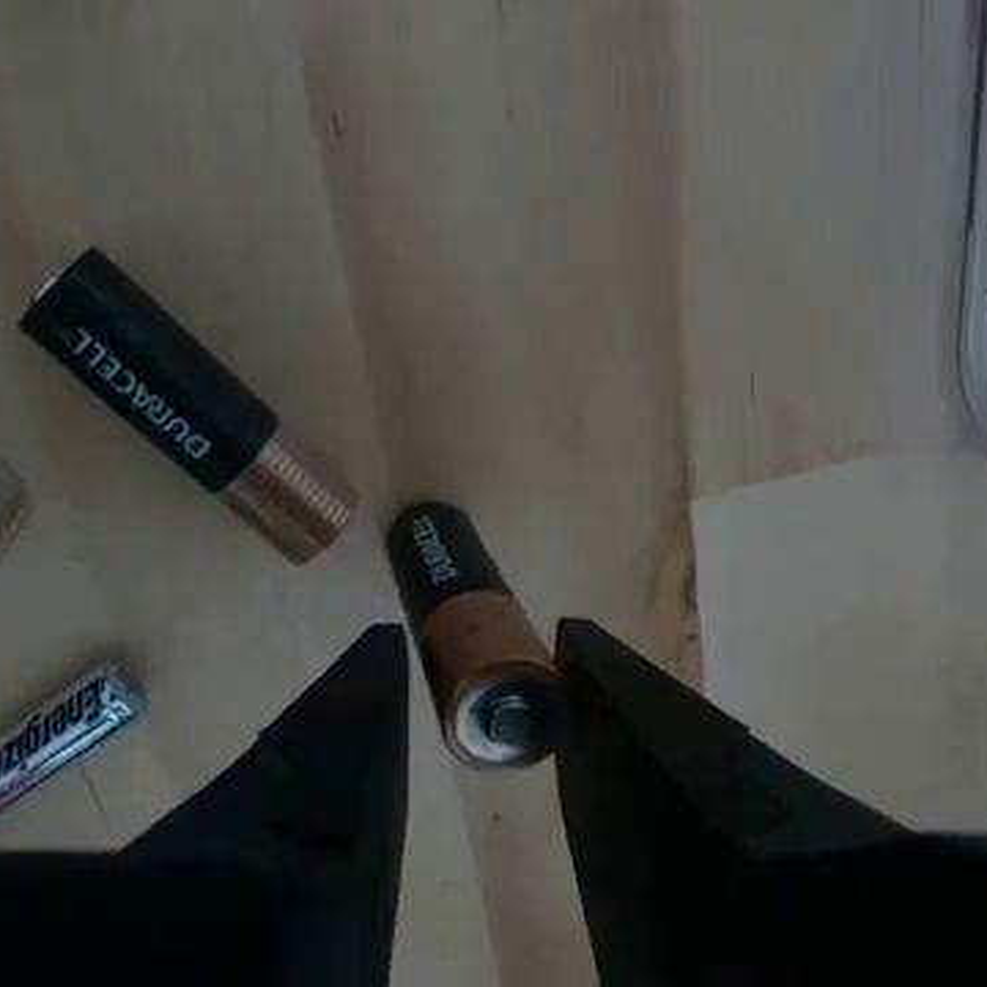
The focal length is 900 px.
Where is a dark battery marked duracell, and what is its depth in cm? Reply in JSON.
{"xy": [100, 324], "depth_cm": 10.8}
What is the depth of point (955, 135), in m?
0.127
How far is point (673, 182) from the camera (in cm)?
12.4
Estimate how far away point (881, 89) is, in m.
0.123
